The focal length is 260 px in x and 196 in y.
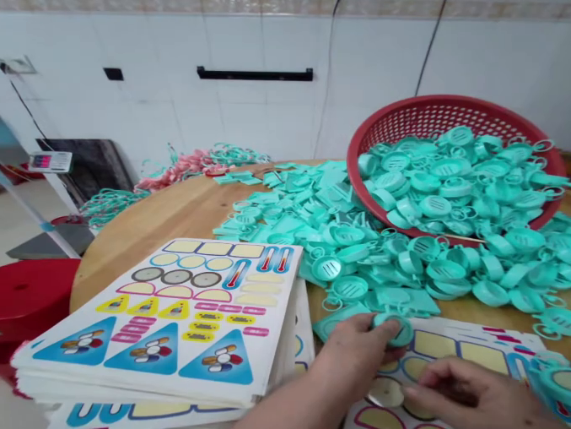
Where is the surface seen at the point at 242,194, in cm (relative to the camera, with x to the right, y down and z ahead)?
(-11.6, -6.5, 76.3)

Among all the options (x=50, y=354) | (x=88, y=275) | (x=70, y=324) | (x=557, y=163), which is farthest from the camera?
(x=557, y=163)

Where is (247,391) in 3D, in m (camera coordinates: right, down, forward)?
(-0.031, 0.186, 0.182)

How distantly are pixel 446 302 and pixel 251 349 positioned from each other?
29.6 centimetres

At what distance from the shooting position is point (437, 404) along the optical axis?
0.530 ft

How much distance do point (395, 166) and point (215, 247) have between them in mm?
352

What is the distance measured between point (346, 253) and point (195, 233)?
0.31 m

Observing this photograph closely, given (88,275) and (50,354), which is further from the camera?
(88,275)

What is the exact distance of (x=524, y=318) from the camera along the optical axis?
312 mm

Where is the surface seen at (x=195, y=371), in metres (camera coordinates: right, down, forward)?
(-0.076, 0.175, 0.198)

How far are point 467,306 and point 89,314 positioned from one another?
47.2cm

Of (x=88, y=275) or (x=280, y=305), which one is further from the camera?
(x=88, y=275)

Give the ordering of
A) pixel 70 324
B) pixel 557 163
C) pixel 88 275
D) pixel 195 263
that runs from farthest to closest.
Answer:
pixel 557 163 → pixel 88 275 → pixel 195 263 → pixel 70 324

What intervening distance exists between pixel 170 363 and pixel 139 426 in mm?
60

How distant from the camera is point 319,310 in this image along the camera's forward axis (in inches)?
13.10

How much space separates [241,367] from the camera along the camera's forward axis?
0.658ft

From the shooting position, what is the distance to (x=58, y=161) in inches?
62.95

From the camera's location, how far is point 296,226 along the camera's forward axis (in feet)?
1.70

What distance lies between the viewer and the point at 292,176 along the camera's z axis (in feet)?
2.60

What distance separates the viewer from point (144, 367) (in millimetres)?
202

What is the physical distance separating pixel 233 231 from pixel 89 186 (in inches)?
66.46

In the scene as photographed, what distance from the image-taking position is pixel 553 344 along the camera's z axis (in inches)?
10.67
